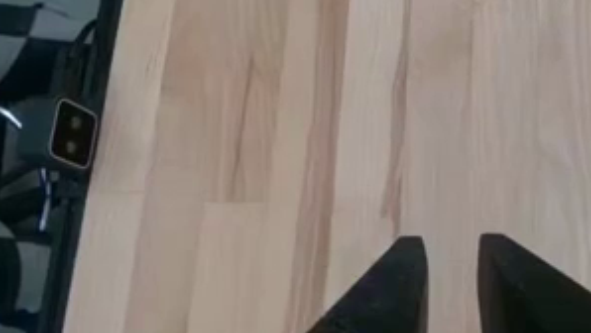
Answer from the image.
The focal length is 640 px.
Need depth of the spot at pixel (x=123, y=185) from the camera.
~0.494 meters
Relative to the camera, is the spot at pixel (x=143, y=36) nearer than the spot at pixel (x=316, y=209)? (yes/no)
no
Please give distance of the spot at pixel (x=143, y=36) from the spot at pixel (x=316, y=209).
~0.200 meters
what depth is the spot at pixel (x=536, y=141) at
~0.422 meters
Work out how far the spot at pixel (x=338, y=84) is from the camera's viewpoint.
~0.470 meters
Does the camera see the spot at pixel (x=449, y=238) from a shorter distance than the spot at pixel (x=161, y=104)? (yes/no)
yes
